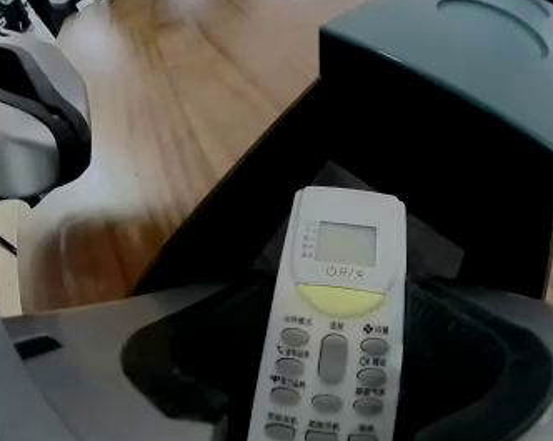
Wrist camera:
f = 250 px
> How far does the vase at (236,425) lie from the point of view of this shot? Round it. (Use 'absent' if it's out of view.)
absent
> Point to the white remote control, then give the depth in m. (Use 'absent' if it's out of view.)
(328,341), 0.09 metres
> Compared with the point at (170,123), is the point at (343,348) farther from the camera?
No
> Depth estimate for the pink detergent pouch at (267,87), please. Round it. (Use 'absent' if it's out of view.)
absent
